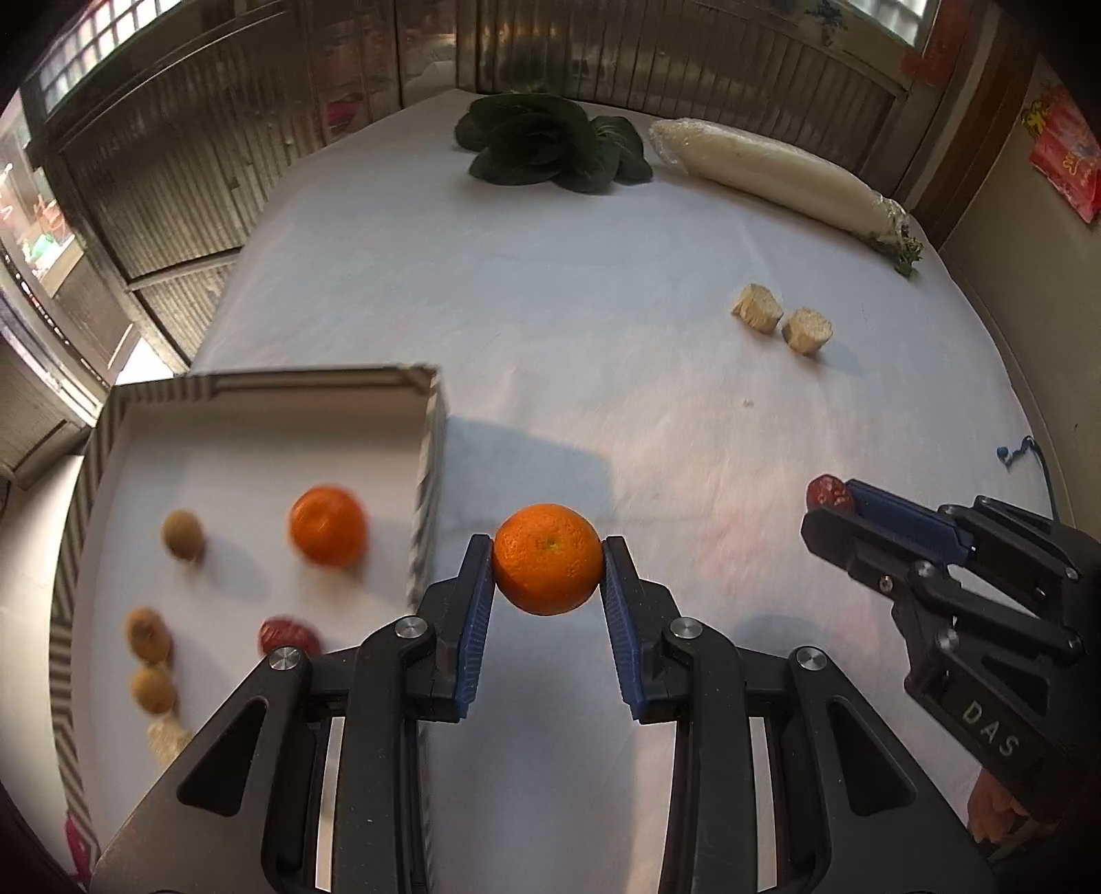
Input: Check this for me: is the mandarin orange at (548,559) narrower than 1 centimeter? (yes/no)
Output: No.
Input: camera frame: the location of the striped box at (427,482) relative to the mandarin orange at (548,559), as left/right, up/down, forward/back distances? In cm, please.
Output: Left by 4 centimeters / up by 2 centimeters / forward by 5 centimeters.
